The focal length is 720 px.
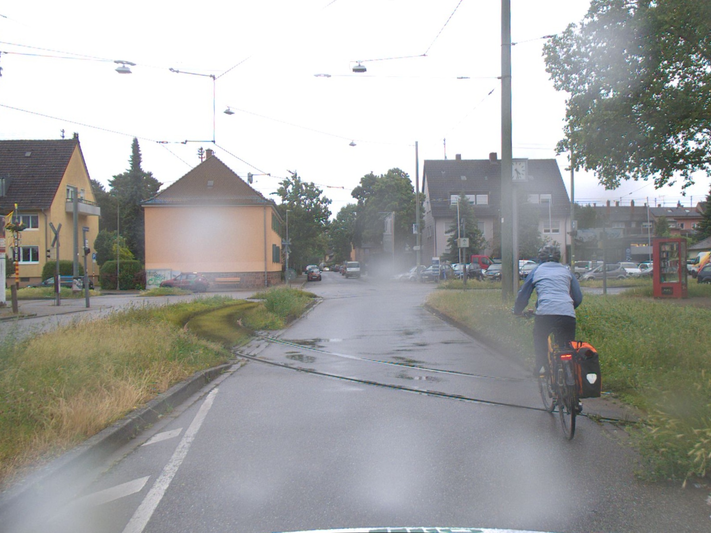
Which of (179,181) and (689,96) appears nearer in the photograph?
(689,96)

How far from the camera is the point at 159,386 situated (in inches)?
326

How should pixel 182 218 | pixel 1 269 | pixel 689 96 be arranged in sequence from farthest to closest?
pixel 182 218, pixel 1 269, pixel 689 96

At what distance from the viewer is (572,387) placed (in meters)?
5.91

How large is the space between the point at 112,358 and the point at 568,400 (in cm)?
536

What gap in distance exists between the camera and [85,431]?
237 inches

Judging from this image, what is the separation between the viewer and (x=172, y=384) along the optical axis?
8.46 meters

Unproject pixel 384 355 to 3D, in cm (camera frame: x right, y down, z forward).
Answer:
(51, 146, 1237)

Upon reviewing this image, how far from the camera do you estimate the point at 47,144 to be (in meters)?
69.3

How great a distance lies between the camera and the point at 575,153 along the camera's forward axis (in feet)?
93.4

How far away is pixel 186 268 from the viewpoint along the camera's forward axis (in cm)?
6015

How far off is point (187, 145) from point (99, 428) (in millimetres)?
18424

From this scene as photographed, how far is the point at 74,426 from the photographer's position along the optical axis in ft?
20.1

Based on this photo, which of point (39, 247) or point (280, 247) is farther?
point (280, 247)

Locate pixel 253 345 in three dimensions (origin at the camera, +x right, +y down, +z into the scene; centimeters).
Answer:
(-200, 148, 1426)

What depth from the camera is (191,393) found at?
8.62 m

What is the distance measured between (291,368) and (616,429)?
19.3 ft

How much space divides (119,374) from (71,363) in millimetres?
584

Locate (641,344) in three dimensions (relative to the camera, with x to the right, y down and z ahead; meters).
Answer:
(3.80, 0.99, 9.41)

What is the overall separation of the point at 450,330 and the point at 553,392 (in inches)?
439

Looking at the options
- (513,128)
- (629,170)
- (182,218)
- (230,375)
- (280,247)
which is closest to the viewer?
(230,375)

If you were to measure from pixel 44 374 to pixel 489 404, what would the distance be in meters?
4.79
